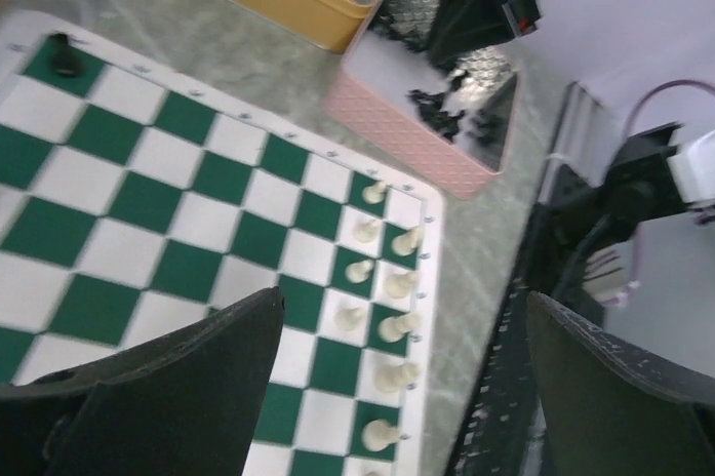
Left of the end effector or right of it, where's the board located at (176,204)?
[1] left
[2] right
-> 1
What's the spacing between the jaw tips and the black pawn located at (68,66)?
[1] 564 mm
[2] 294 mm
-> 2
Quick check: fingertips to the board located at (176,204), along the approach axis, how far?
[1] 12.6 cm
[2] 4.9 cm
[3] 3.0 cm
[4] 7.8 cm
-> 1
